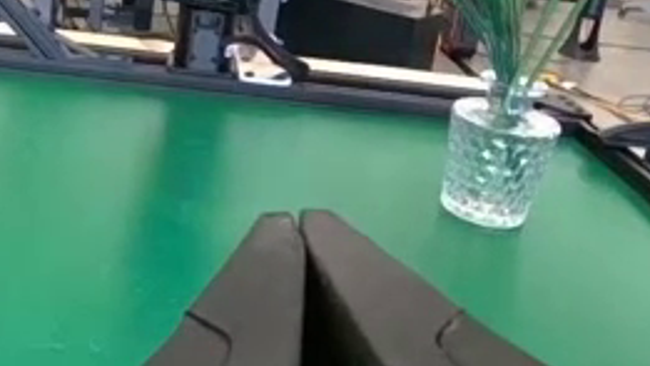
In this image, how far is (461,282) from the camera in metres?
0.52

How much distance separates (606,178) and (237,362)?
2.357 ft

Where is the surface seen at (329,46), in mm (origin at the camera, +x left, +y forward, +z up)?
(-8, 2937, 499)

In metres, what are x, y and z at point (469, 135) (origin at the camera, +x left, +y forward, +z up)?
(-0.099, 0.594, 0.035)

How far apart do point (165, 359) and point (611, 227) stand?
61.6cm

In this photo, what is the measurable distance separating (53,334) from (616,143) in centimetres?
57.9

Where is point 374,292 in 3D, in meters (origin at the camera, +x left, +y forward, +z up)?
(-0.004, 0.082, -0.011)

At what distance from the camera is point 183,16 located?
75.2 centimetres

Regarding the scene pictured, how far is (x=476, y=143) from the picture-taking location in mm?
590

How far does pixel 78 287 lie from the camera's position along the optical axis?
0.42 metres

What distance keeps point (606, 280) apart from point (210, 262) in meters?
0.26

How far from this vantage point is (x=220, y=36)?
0.76 meters

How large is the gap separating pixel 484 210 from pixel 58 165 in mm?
307

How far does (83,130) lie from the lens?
63.1 centimetres

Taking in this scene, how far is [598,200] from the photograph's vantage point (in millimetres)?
687

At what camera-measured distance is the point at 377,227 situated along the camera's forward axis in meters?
0.57

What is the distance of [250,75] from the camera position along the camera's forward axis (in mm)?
794

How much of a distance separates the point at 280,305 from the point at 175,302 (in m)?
0.37
